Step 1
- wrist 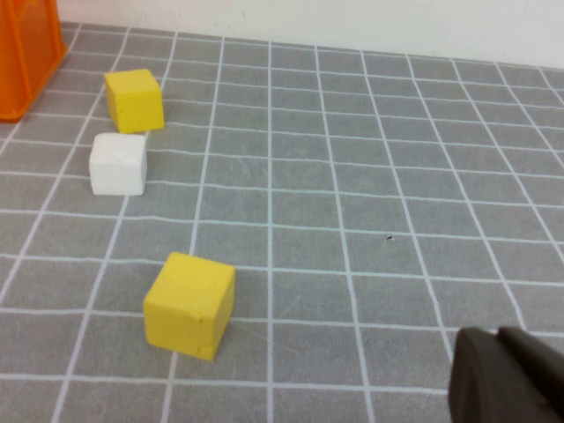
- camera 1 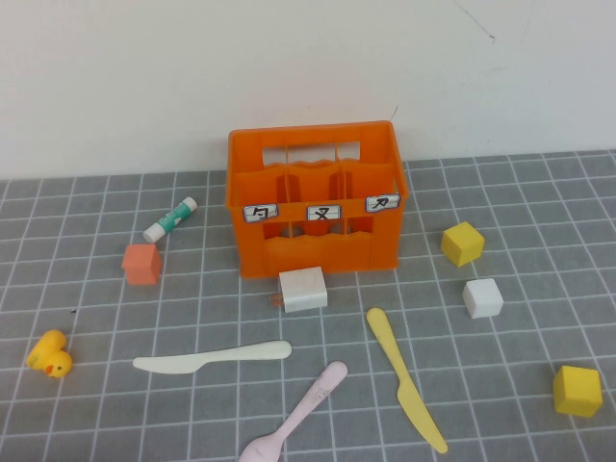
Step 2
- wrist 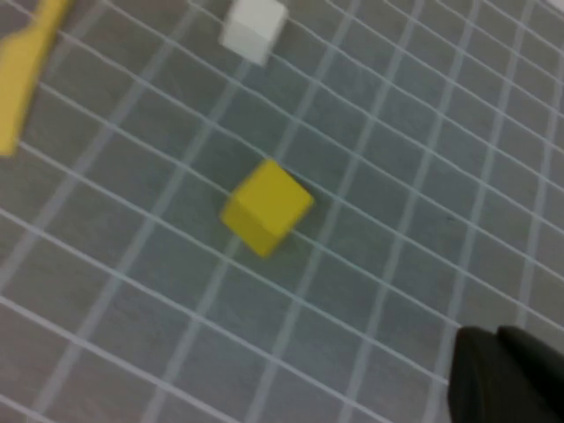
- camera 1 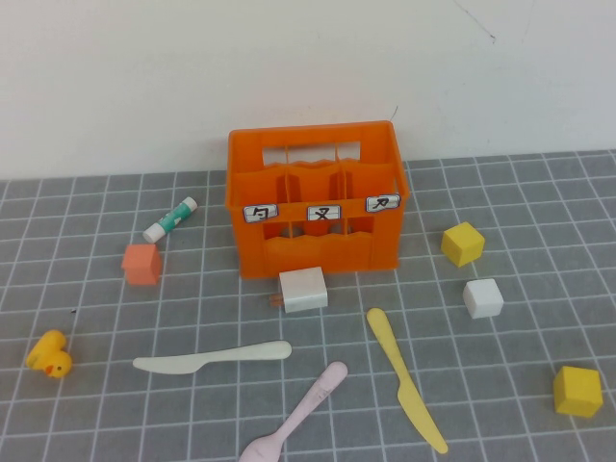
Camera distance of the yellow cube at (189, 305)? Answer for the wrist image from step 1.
24.9 cm

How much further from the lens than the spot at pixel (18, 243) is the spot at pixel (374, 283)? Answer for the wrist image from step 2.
6.0 cm

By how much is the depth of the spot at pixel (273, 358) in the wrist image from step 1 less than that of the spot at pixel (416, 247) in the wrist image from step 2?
8.8 cm

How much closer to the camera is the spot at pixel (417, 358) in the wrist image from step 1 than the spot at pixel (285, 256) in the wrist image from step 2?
4.3 cm

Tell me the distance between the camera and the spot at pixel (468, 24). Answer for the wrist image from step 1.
57.3 cm

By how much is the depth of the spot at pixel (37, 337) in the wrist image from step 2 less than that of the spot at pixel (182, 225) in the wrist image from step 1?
7.5 cm

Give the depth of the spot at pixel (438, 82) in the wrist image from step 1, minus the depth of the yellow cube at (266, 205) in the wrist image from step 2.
25.0 cm

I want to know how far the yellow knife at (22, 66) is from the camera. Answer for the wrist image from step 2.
31.3 cm

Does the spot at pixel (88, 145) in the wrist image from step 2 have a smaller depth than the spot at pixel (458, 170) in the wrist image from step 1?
Yep

